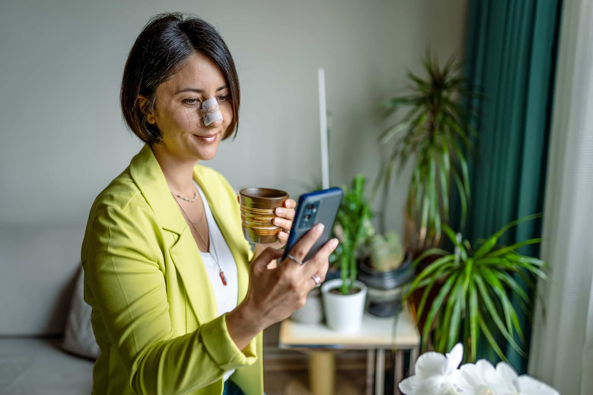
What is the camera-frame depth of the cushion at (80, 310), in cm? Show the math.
Opposite edges: (79, 271), (96, 358)
Actual size across the view ≈ 37.7 cm
Size in the image = √((96 - 79)² + (358 - 271)²) = 89 px
Focal length ≈ 430 px
Depth = focal length × actual size / size in the image = 430 × 37.7 / 89 = 182.1 cm
